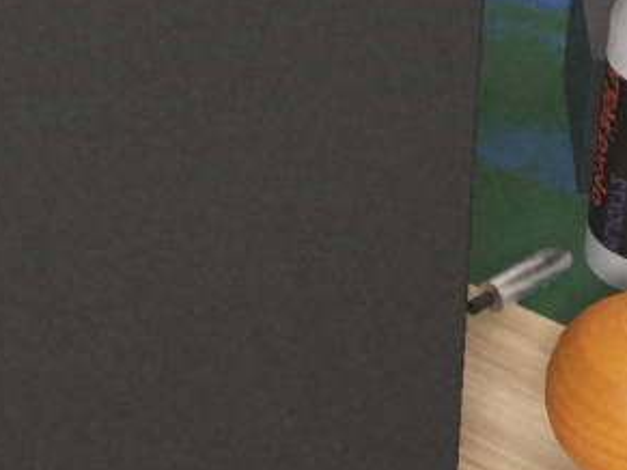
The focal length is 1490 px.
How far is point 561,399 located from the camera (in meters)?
0.45

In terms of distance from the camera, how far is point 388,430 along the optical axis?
31.0 centimetres

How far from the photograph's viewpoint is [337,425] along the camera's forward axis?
0.994 ft

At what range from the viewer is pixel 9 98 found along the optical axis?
0.758ft

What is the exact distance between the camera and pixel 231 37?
241 mm

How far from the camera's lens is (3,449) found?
0.891 feet

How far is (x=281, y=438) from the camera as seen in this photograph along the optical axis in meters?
0.30
